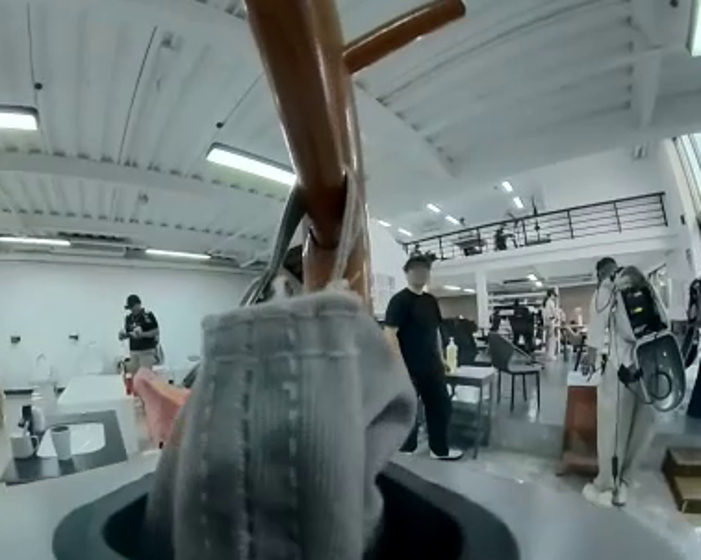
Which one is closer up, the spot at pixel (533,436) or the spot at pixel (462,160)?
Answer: the spot at pixel (533,436)
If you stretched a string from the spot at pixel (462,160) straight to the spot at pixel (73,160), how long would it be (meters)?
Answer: 3.97 m
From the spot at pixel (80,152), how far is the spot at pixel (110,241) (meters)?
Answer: 2.52 m
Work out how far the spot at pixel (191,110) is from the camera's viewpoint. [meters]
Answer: 1.79 m
